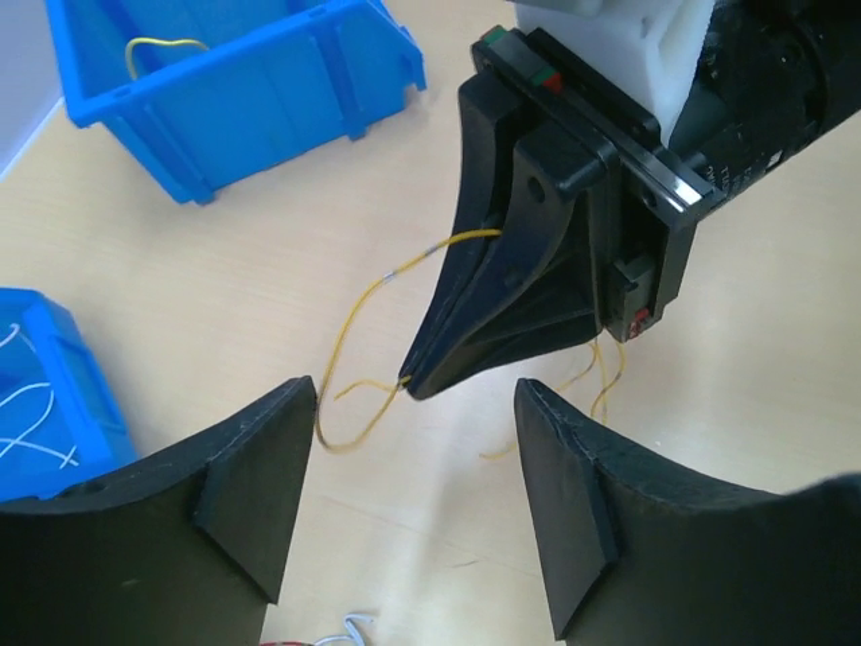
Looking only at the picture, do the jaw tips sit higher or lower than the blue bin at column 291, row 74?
Lower

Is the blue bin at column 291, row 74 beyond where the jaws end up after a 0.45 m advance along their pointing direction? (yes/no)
No

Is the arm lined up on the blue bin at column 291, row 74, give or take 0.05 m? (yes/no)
No

